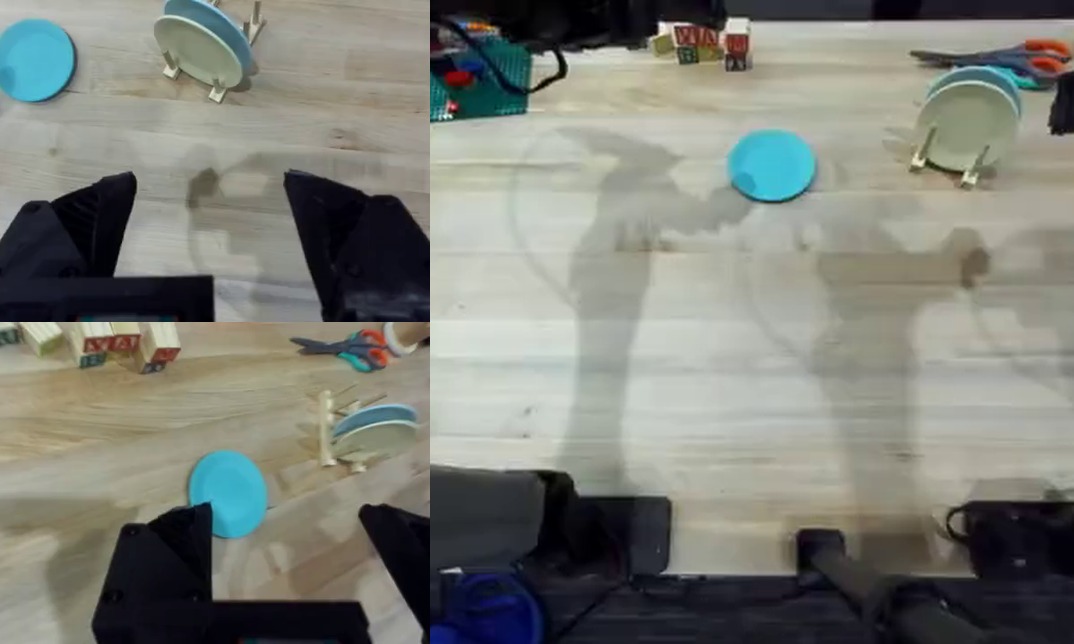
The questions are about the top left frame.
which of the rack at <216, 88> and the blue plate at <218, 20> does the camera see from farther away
From the camera's viewpoint, the farther of the rack at <216, 88> and the blue plate at <218, 20> is the rack.
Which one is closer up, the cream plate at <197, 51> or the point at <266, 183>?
Checking the cream plate at <197, 51> against the point at <266, 183>, the one with less depth is the cream plate at <197, 51>.
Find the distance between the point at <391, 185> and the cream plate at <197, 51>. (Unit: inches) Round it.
The real-world distance between the point at <391, 185> and the cream plate at <197, 51> is approximately 12 inches.
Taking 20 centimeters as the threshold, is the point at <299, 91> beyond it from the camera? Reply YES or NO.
YES
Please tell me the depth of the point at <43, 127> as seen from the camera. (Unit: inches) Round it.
Relative to the camera, the point at <43, 127> sits at a depth of 17 inches.
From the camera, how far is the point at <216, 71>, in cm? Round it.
The point at <216, 71> appears at a camera distance of 38 centimeters.
